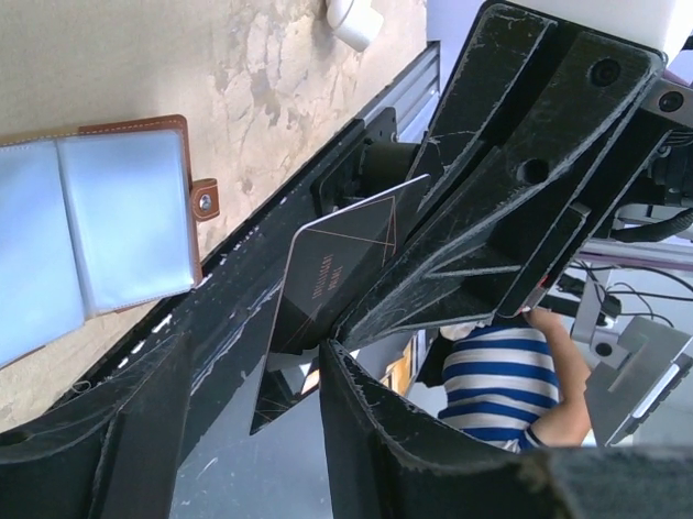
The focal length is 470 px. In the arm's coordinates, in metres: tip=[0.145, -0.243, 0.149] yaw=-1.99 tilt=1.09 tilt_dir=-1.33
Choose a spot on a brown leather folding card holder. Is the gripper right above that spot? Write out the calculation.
Brown leather folding card holder: at (15, 246)
Spot straight below the gripper: (254, 345)
Error right in the image ≈ -0.002 m
Error up in the image ≈ 0.016 m
Image right, in the arm's axes = (cos(yaw), sin(yaw)) = (cos(-1.99), sin(-1.99)) = (-0.407, -0.913)
Image up, in the arm's axes = (-sin(yaw), cos(yaw)) = (0.913, -0.407)
Move = error right * image right + error up * image up = -0.002 * (-0.407, -0.913) + 0.016 * (0.913, -0.407) = (0.015, -0.005) m
Target = tip + move = (0.145, -0.243) + (0.015, -0.005) = (0.160, -0.248) m
Distance to move = sqrt(0.015^2 + (-0.005)^2) = 0.016 m
Lined up (within 0.02 m)? 0.016 < 0.02, so yes
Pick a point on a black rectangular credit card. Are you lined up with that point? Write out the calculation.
Black rectangular credit card: at (333, 269)
Spot straight below the gripper: (254, 345)
Error right in the image ≈ 0.009 m
Error up in the image ≈ 0.027 m
Image right, in the arm's axes = (cos(yaw), sin(yaw)) = (cos(-1.99), sin(-1.99)) = (-0.407, -0.913)
Image up, in the arm's axes = (-sin(yaw), cos(yaw)) = (0.913, -0.407)
Move = error right * image right + error up * image up = 0.009 * (-0.407, -0.913) + 0.027 * (0.913, -0.407) = (0.021, -0.019) m
Target = tip + move = (0.145, -0.243) + (0.021, -0.019) = (0.166, -0.262) m
Distance to move = sqrt(0.021^2 + (-0.019)^2) = 0.028 m
Lined up (within 0.02 m)? 0.028 >= 0.02, so no
